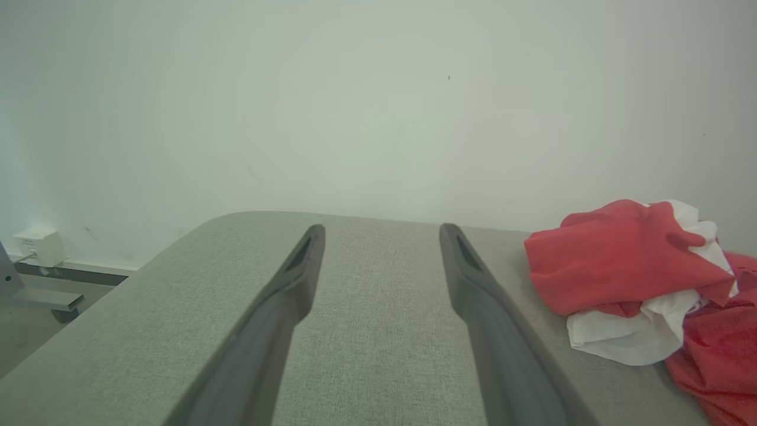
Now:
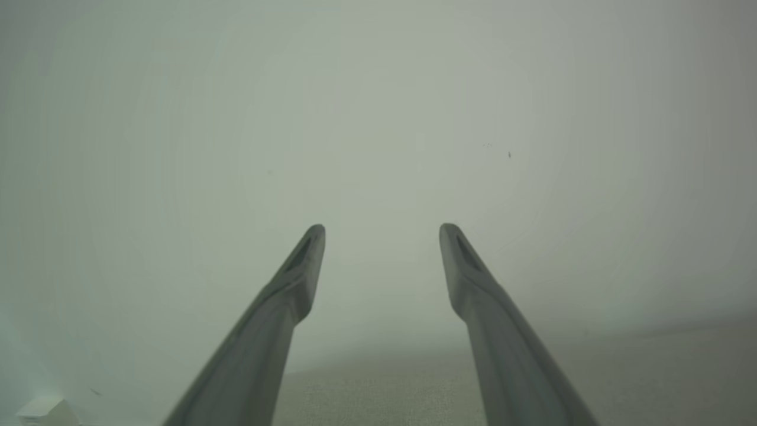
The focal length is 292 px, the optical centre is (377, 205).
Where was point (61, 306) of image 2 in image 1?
[66, 149]
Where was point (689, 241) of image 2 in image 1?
[565, 156]
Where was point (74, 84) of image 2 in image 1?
out of view
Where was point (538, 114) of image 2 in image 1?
[464, 35]
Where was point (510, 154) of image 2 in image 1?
[439, 64]
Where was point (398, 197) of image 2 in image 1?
[352, 86]
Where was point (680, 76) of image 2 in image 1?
[575, 22]
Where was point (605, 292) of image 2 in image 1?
[497, 186]
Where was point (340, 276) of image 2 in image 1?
[301, 146]
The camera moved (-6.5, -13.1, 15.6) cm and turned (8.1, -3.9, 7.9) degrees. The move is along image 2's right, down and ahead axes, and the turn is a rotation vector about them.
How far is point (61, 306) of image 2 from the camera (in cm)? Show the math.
In image 1: (66, 149)
Lens distortion: too large to triangulate
Depth ≈ 51.6 cm
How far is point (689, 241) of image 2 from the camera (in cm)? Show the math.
In image 1: (565, 156)
Lens distortion: too large to triangulate
Depth ≈ 42.9 cm
